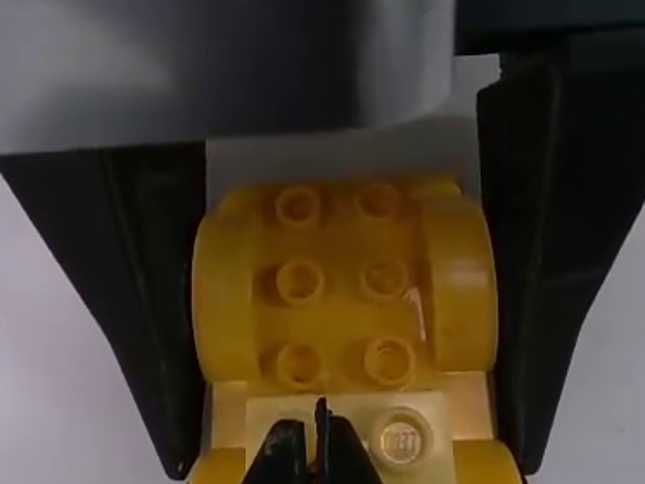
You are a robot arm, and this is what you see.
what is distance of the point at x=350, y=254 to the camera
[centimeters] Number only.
12.4

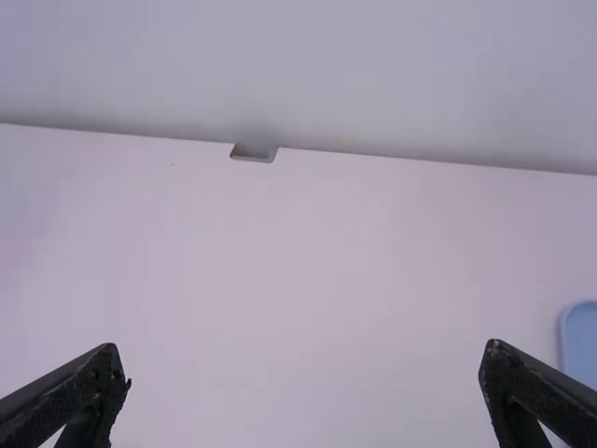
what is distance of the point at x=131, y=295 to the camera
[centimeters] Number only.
40.4

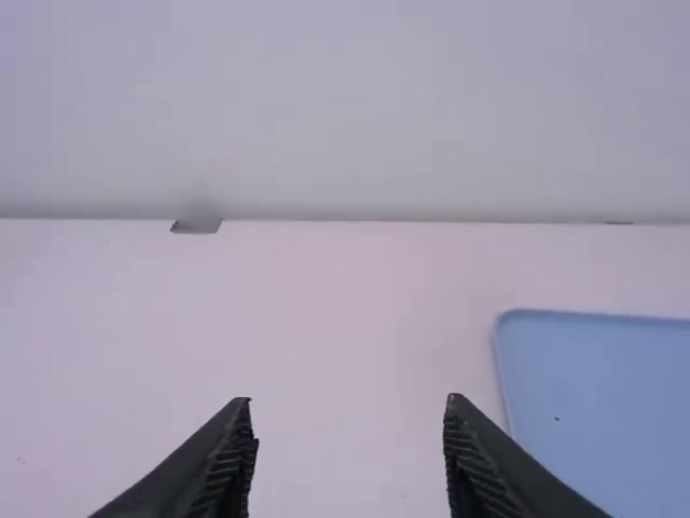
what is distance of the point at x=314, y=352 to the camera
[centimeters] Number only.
40.8

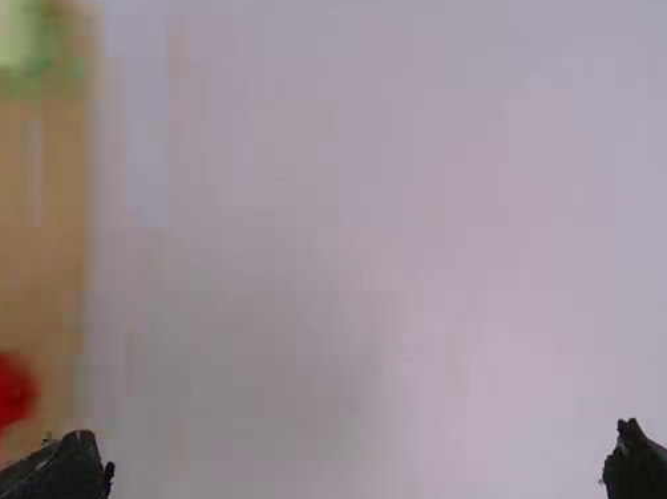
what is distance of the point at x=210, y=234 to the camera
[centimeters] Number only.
20.6

